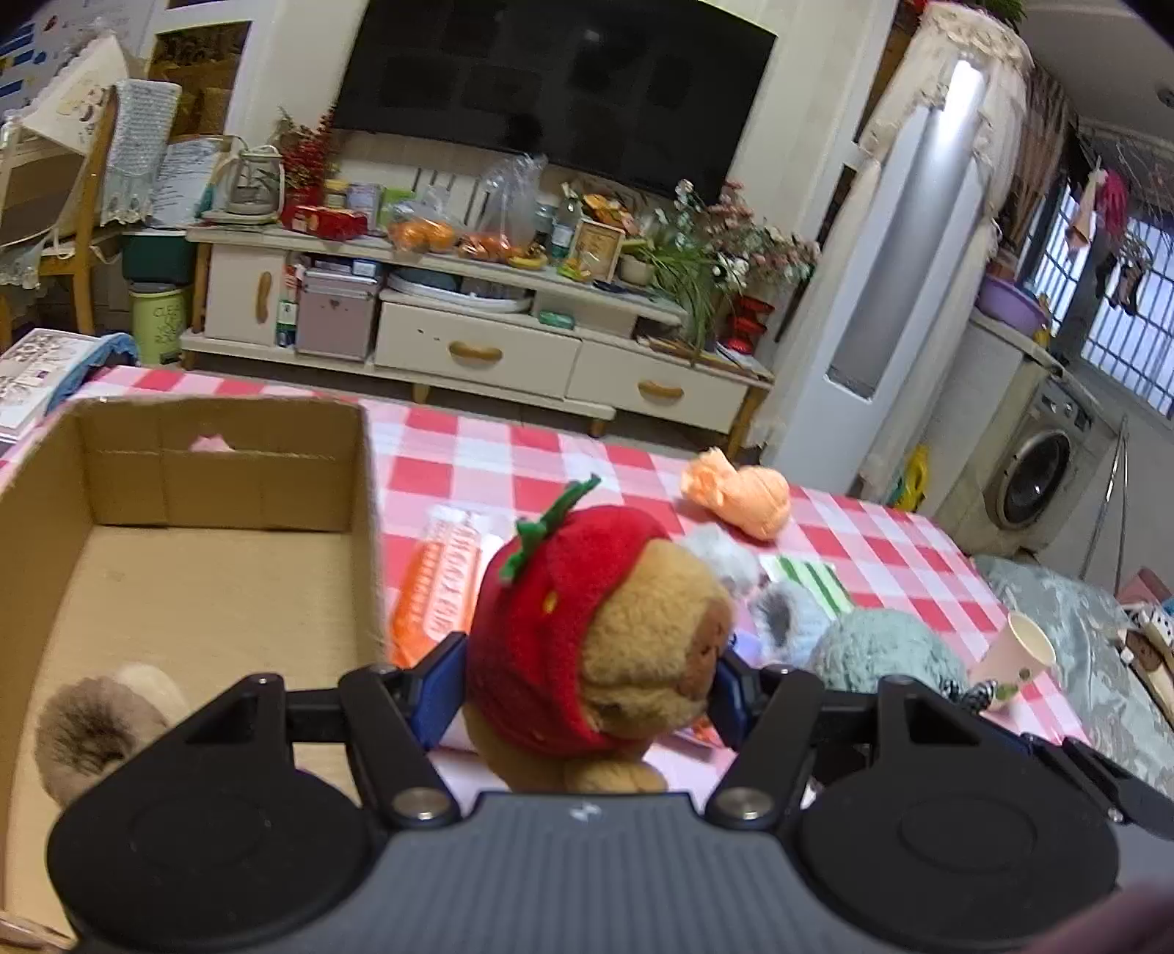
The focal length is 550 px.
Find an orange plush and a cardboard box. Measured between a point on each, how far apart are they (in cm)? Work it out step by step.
Orange plush: at (601, 627), depth: about 10.2 cm
Cardboard box: at (213, 564), depth: about 27.8 cm
Offset in the image plane: about 22.9 cm
Depth offset = 27.8 - 10.2 = 17.6 cm
Distance = sqrt(offset in the image plane^2 + depth offset^2) = sqrt(22.9^2 + 17.6^2) = 28.9 cm
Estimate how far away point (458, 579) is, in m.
0.251
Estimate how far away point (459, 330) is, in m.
1.253
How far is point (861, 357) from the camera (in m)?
1.333
